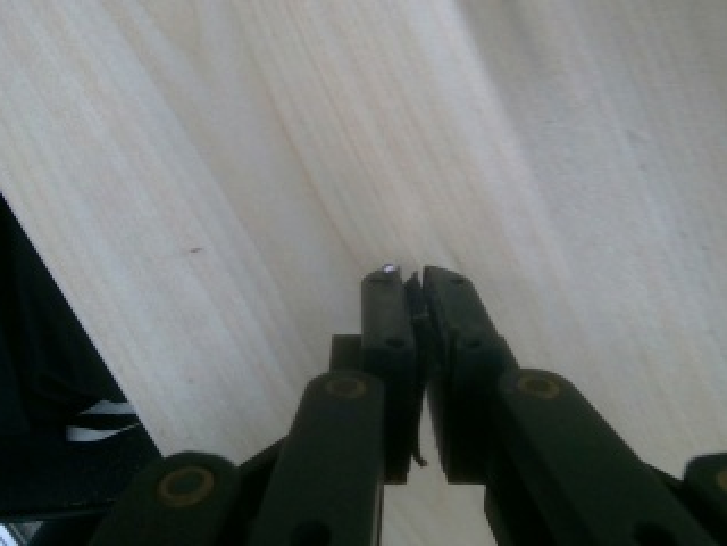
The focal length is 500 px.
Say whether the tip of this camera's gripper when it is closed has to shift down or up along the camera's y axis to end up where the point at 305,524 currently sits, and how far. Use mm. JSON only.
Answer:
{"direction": "down", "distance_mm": 18}

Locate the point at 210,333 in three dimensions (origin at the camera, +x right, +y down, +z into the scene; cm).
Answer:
(-4.0, 1.6, 12.9)

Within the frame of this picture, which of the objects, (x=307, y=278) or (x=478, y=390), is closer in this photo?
(x=478, y=390)

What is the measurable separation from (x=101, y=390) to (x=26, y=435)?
0.055 metres

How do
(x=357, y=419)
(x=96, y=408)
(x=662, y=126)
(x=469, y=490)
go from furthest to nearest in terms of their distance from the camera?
(x=96, y=408) > (x=469, y=490) > (x=662, y=126) > (x=357, y=419)

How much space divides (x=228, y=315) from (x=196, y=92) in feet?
0.181

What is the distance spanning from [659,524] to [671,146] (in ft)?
0.314

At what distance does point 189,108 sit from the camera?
0.387ft

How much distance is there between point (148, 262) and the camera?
0.415ft

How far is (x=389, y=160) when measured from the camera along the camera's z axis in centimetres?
11.8

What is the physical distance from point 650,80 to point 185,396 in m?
0.139

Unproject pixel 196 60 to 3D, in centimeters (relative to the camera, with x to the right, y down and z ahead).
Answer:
(-3.9, -5.0, 11.6)

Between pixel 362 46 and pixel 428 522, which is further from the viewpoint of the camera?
pixel 428 522

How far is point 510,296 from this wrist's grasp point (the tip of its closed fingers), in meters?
0.029

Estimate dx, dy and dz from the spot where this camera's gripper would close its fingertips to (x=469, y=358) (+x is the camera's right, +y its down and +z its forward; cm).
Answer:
(0.7, 0.6, -3.8)

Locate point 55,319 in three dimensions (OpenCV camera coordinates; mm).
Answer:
(-145, 22, 232)

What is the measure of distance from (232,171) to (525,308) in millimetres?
80

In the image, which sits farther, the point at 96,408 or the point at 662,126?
the point at 96,408

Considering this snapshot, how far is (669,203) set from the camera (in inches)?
4.58

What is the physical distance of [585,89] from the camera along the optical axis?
11.2 cm

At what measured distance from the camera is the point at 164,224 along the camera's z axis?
124mm

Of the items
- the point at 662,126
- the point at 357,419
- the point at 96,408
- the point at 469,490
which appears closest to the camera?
the point at 357,419

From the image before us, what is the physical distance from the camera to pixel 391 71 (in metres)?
0.114

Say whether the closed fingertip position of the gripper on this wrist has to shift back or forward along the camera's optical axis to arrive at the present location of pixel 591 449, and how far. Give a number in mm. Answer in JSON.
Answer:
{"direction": "back", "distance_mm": 55}

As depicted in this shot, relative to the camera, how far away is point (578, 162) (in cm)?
11.6

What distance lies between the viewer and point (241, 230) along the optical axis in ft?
0.404

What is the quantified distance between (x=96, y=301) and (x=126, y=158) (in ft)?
0.126
